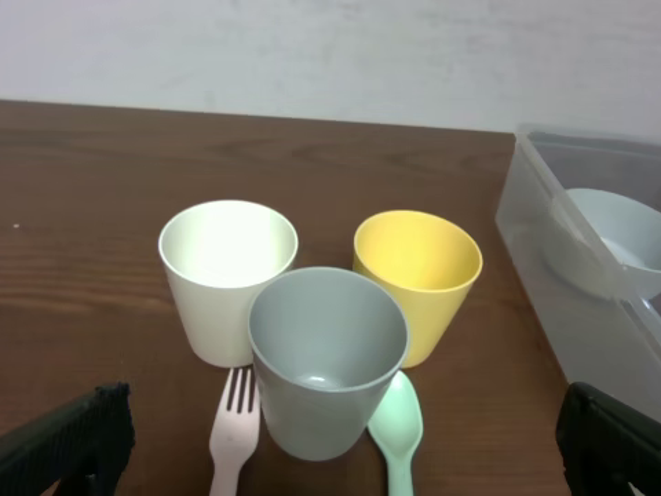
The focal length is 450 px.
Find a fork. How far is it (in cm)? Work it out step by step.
Position in the image: (236, 420)
Endpoints: (212, 428), (258, 436)
Span in pixels = sqrt((258 - 212)^2 + (436 - 428)^2) = 47 px
Real span ≈ 2.6 cm
Depth = focal length * real span / span in pixels = 450 * 2.6 / 47 = 24.9 cm
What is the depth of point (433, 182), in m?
0.505
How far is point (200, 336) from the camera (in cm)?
26.0
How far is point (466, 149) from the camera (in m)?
0.586
